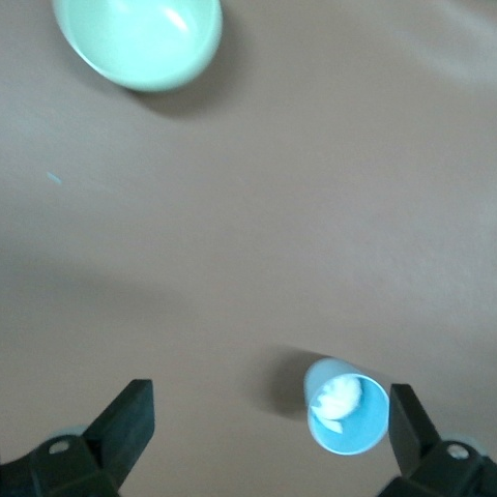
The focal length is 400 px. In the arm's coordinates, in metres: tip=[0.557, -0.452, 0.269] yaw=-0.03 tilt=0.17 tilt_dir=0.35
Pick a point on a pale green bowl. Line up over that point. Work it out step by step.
Pale green bowl: at (150, 46)
Spot straight below the gripper: (248, 305)
Gap right in the image ≈ -0.091 m
Gap up in the image ≈ 0.261 m
Image right, in the arm's axes = (cos(yaw), sin(yaw)) = (cos(-0.03), sin(-0.03)) = (1.000, -0.030)
Image up, in the arm's axes = (-sin(yaw), cos(yaw)) = (0.030, 1.000)
Move = gap right * image right + gap up * image up = -0.091 * (1.000, -0.030) + 0.261 * (0.030, 1.000) = (-0.083, 0.264) m
Goal = tip + move = (0.557, -0.452) + (-0.083, 0.264) = (0.474, -0.188) m
Length of the move = sqrt((-0.083)^2 + 0.264^2) = 0.277 m
Lined up to begin with (within 0.02 m)? 0.277 >= 0.02, so no
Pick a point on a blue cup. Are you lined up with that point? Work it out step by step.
Blue cup: at (367, 424)
Spot straight below the gripper: (248, 305)
Gap right in the image ≈ 0.109 m
Gap up in the image ≈ -0.112 m
Image right, in the arm's axes = (cos(yaw), sin(yaw)) = (cos(-0.03), sin(-0.03)) = (1.000, -0.030)
Image up, in the arm's axes = (-sin(yaw), cos(yaw)) = (0.030, 1.000)
Move = gap right * image right + gap up * image up = 0.109 * (1.000, -0.030) + (-0.112) * (0.030, 1.000) = (0.106, -0.115) m
Goal = tip + move = (0.557, -0.452) + (0.106, -0.115) = (0.663, -0.567) m
Length of the move = sqrt(0.106^2 + (-0.115)^2) = 0.156 m
Lined up (within 0.02 m)? 0.156 >= 0.02, so no
